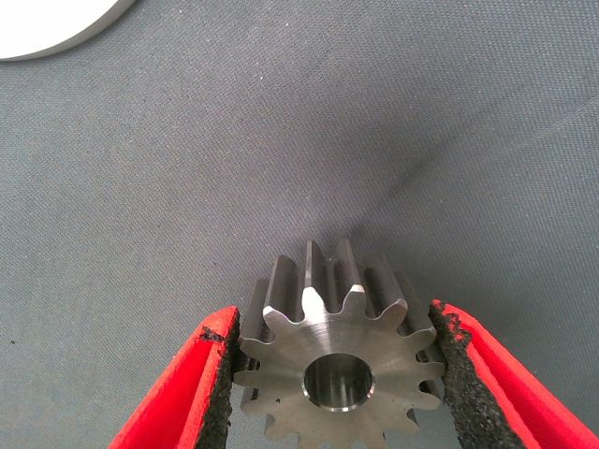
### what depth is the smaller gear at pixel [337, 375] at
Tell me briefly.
Roughly 85 mm from the viewpoint.

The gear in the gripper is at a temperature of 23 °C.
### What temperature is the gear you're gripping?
23 °C

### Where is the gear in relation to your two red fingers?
The gear is between your two red fingers.

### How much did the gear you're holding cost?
Can't tell from the photo

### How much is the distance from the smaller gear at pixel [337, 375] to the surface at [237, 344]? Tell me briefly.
Roughly 25 mm.

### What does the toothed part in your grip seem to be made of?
Metal, probably steel

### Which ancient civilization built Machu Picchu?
The Inca

